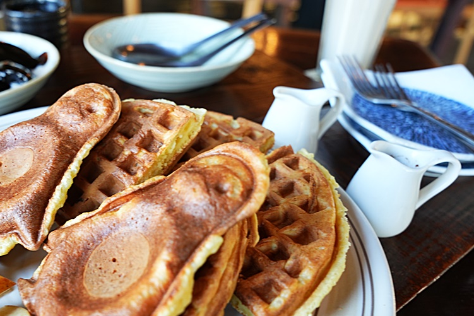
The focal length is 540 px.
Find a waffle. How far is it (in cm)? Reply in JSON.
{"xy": [138, 261], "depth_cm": 21.1}
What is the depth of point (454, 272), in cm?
27.8
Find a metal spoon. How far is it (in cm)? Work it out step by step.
Location: (182, 52)
Edge pixels: (118, 59), (274, 22)
Size in the image = √((274 - 118)² + (59 - 22)²) = 160 px
True size ≈ 13.1 cm
Depth = focal length · true size / size in the image = 540 · 13.1 / 160 = 44.2 cm
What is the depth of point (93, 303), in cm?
20.7
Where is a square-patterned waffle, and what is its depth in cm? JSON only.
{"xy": [293, 246], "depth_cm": 24.4}
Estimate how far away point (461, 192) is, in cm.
32.3
